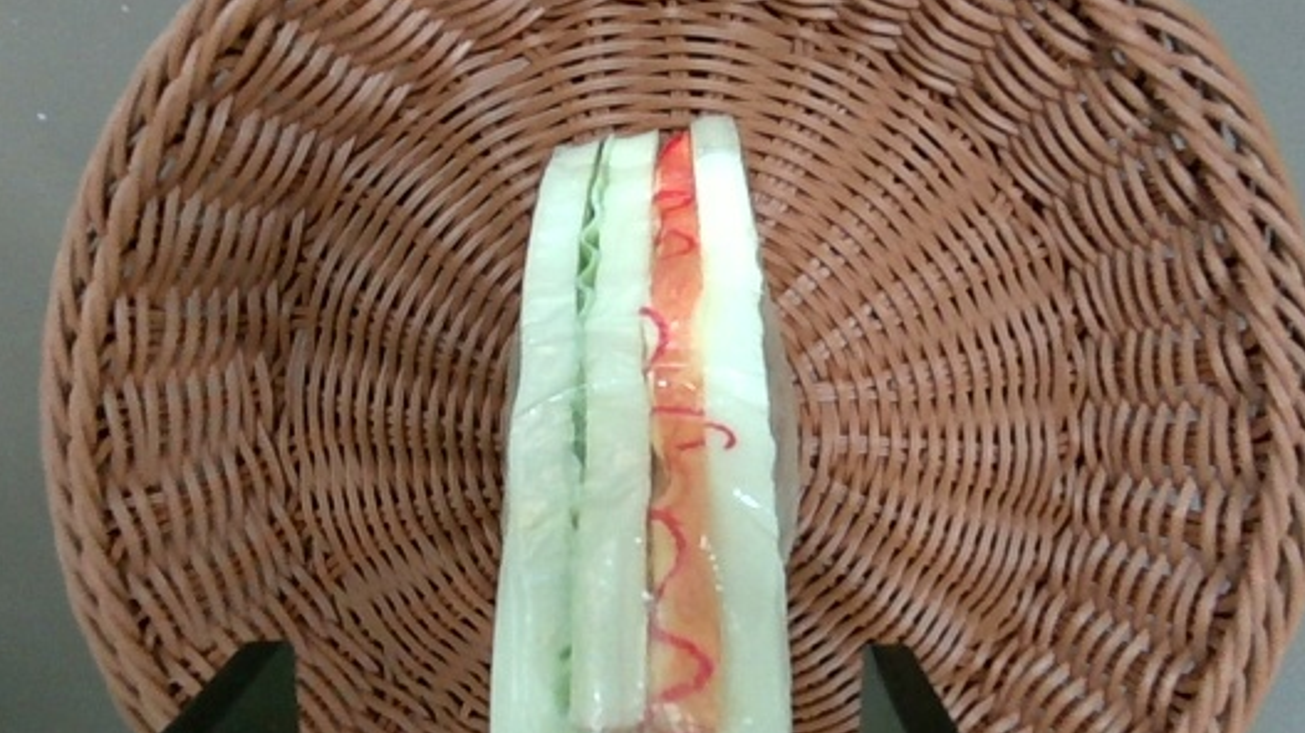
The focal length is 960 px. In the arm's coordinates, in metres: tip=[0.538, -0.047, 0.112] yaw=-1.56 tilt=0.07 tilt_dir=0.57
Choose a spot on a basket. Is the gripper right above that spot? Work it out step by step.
Basket: at (1048, 189)
Spot straight below the gripper: (586, 657)
Offset right in the picture ≈ 0.109 m
Offset up in the picture ≈ 0.083 m
Picture right, in the arm's axes = (cos(yaw), sin(yaw)) = (cos(-1.56), sin(-1.56)) = (0.011, -1.000)
Picture up, in the arm's axes = (-sin(yaw), cos(yaw)) = (1.000, 0.011)
Move = offset right × picture right + offset up × picture up = 0.109 × (0.011, -1.000) + 0.083 × (1.000, 0.011) = (0.084, -0.108) m
Target = tip + move = (0.538, -0.047) + (0.084, -0.108) = (0.622, -0.155) m
Distance to move = √(0.084² + (-0.108)²) = 0.137 m
Lined up (within 0.02 m)? 0.137 ≥ 0.02, so no
